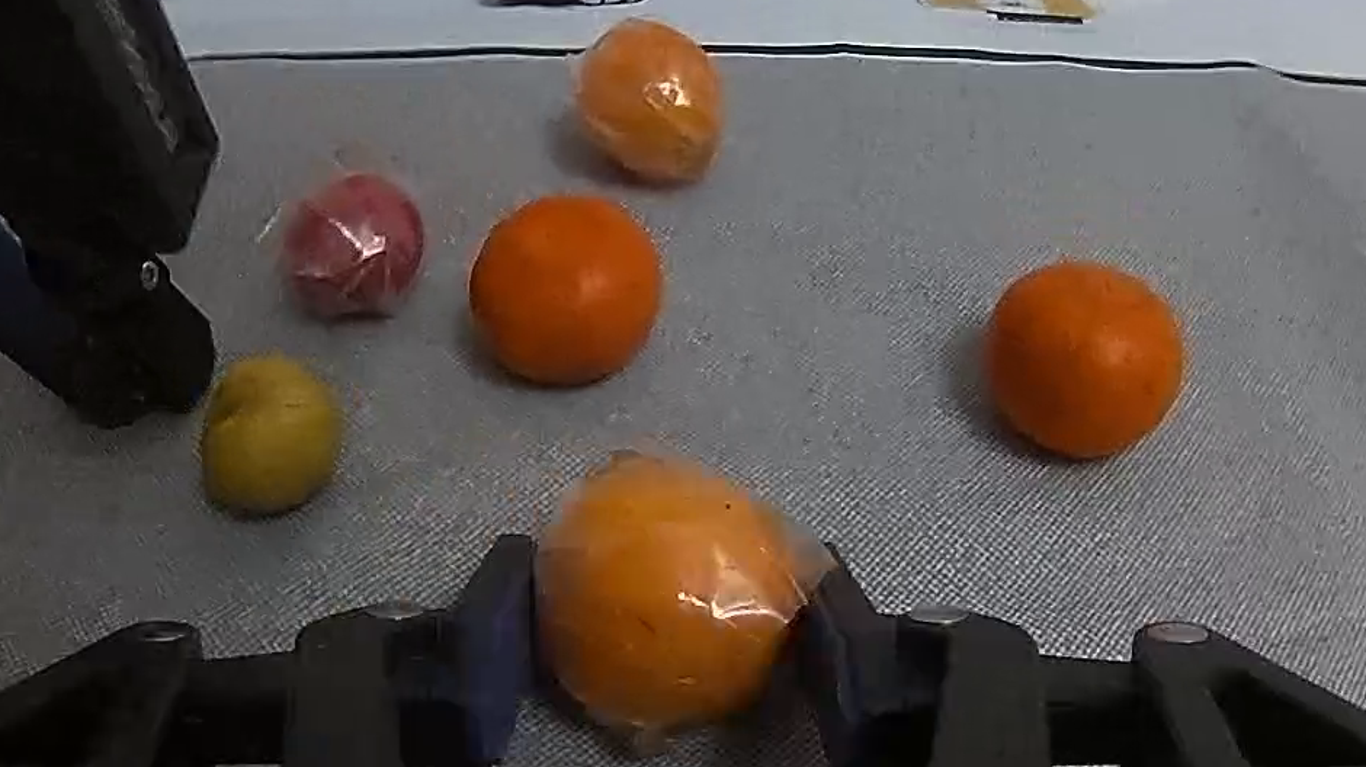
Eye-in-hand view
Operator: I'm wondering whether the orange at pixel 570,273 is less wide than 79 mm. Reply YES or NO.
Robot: YES
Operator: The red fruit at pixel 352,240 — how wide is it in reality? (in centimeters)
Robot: ~2.9 cm
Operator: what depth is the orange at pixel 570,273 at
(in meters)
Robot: ~0.197 m
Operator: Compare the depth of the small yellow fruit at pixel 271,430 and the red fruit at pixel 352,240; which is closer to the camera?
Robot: the small yellow fruit
